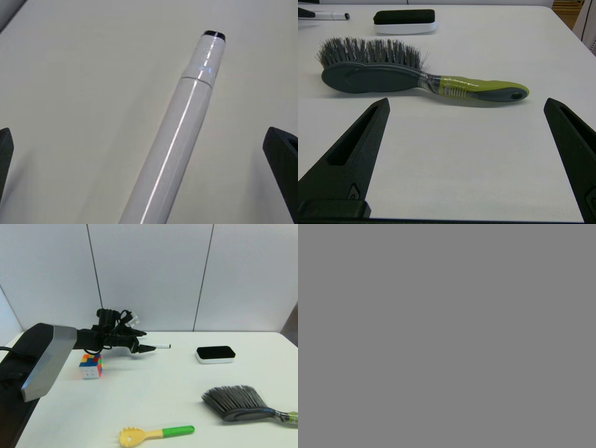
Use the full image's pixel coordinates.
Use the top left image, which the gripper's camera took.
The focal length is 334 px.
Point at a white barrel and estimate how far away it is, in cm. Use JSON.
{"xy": [166, 162], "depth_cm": 14.6}
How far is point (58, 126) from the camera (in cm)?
16.5
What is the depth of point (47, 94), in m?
0.175
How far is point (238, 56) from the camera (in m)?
0.184
